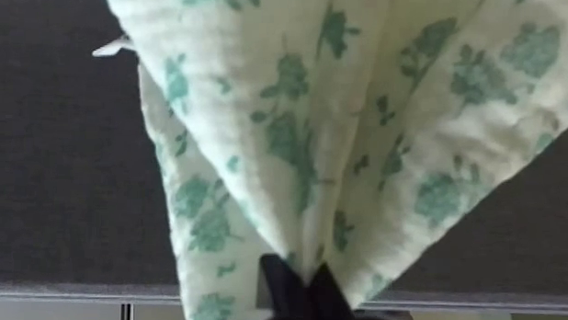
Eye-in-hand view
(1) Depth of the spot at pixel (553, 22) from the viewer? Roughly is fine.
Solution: 162 mm
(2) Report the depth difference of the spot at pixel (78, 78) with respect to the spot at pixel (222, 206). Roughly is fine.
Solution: 473 mm
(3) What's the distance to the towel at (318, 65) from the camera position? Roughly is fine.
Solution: 159 mm
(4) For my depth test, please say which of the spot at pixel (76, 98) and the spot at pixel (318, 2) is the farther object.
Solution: The spot at pixel (76, 98)
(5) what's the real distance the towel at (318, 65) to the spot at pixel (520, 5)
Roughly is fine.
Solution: 45 mm
